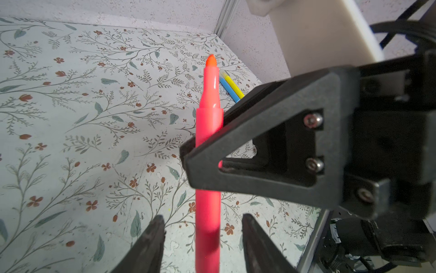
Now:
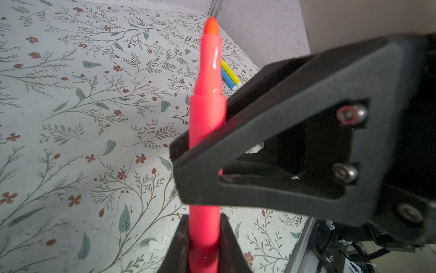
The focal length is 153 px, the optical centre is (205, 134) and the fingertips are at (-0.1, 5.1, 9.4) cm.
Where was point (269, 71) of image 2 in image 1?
[257, 91]
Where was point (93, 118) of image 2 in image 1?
[109, 130]
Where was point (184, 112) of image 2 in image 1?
[191, 124]
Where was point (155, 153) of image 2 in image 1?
[165, 163]
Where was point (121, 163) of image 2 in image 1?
[133, 172]
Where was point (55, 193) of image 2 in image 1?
[75, 198]
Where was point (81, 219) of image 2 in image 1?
[97, 223]
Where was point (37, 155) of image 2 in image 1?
[60, 163]
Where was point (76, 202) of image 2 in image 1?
[93, 207]
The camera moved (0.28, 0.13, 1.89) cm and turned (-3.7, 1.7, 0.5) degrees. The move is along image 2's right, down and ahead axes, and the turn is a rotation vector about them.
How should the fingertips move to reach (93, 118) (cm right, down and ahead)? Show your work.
In image 1: (109, 130)
Lens distortion: small
With the camera's turn undone = (109, 130) rotated by (3.7, -1.7, -0.5) degrees = (102, 121)
Shift in x = 102 − 93 = 9 px, too small to triangulate
Depth by eye ≈ 25.5 cm
Right of the camera ≈ -18.5 cm
Down from the camera ≈ -2.5 cm
From the fingertips = (right, down, depth) − fingertips = (-18.5, -2.5, 25.5) − (-0.1, 5.1, 9.4) = (-18.4, -7.6, 16.1) cm
Is that point where the fingertips would close? no
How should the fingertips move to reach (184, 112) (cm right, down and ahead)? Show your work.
In image 1: (191, 124)
Lens distortion: small
With the camera's turn undone = (191, 124) rotated by (3.7, -1.7, -0.5) degrees = (186, 114)
Shift in x = 186 − 184 = 2 px, too small to triangulate
Depth by eye ≈ 33.9 cm
Right of the camera ≈ -4.7 cm
Down from the camera ≈ -4.7 cm
From the fingertips = (right, down, depth) − fingertips = (-4.7, -4.7, 33.9) − (-0.1, 5.1, 9.4) = (-4.6, -9.8, 24.5) cm
Is that point where the fingertips would close? no
